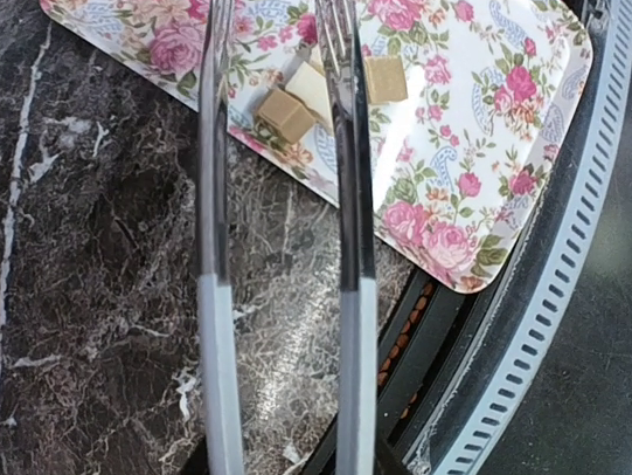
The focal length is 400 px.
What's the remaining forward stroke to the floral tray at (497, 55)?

16.9 centimetres

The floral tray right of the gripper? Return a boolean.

True

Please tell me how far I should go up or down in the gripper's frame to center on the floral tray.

10.2 centimetres up

